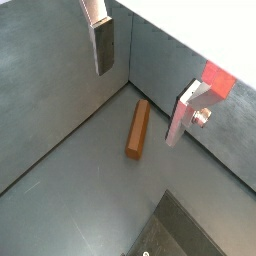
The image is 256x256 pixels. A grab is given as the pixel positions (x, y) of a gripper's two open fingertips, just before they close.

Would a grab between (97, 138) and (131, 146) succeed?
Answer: No

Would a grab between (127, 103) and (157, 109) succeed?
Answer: No

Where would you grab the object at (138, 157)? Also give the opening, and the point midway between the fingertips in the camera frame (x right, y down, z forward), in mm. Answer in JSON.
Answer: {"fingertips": [[126, 127], [150, 135]], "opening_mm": 54, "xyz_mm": [28, 4, 337]}

